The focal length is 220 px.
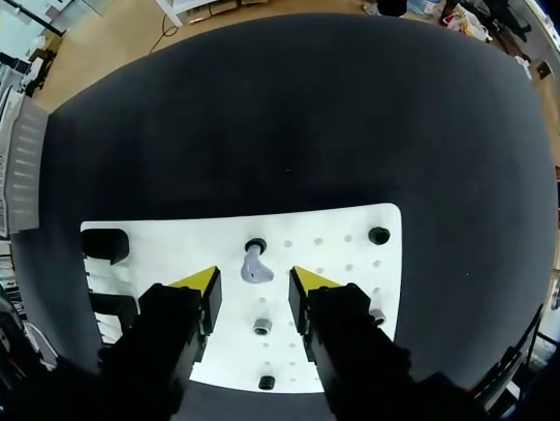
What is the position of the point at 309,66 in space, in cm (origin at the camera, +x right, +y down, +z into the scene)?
(2.6, -11.3, 14.5)

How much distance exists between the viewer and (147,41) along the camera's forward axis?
40.13 inches

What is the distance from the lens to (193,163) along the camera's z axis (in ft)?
0.510

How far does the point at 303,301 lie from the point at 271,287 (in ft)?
0.155

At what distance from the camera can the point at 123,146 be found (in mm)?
165

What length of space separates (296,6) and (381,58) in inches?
53.12

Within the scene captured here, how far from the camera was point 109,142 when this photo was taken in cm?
16.8

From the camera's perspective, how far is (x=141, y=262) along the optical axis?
0.504 ft

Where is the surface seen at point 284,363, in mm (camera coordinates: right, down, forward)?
(6, 121, 142)

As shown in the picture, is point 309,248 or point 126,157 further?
point 126,157

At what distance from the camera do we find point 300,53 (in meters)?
0.146

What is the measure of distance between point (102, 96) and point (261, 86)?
0.679 ft

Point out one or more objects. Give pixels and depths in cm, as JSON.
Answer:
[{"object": "lavender earbud", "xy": [255, 267], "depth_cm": 11.1}]

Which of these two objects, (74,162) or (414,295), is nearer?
(414,295)

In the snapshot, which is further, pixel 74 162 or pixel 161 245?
pixel 74 162

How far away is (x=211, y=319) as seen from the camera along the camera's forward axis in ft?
0.302

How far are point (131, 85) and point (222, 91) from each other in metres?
0.120

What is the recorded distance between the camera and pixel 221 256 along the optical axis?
0.146 meters
